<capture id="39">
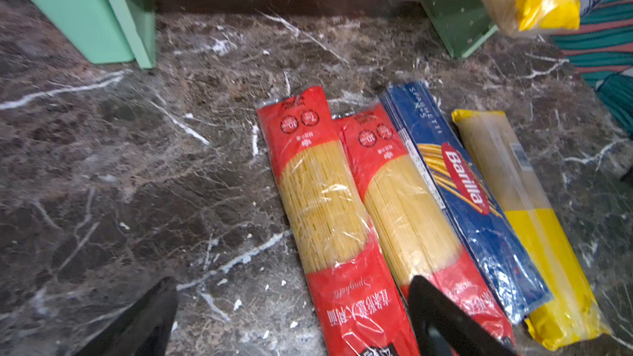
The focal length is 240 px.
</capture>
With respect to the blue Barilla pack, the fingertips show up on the left side of the frame.
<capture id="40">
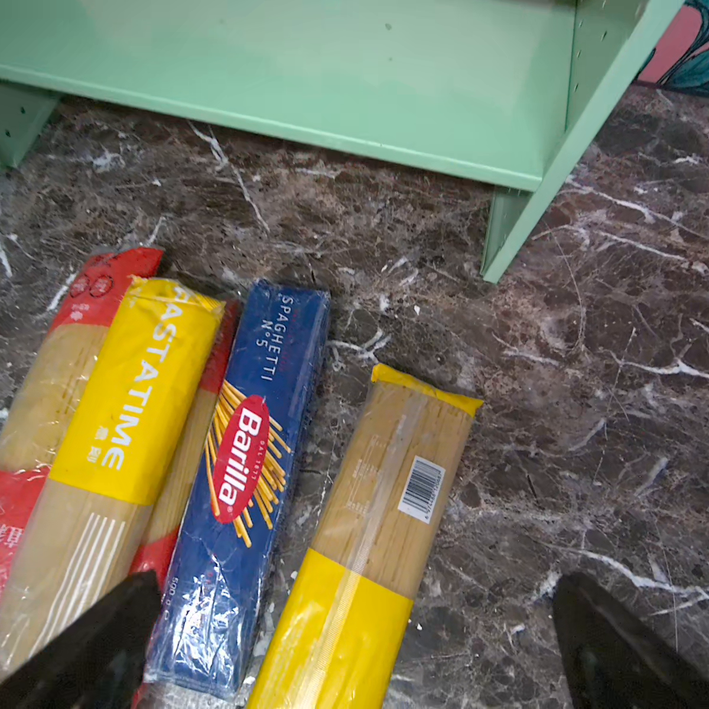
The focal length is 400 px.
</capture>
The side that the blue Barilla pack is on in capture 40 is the left.
